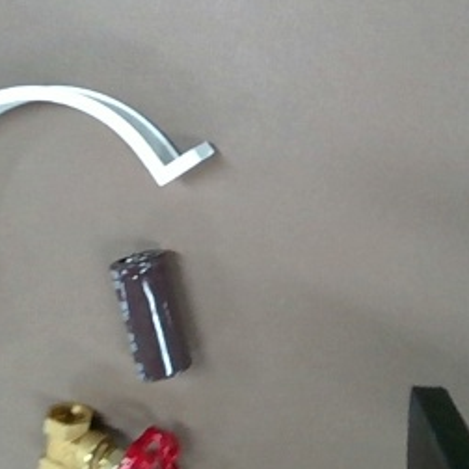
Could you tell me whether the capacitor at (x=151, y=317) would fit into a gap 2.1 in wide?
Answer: yes
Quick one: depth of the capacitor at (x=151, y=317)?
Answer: 365 mm
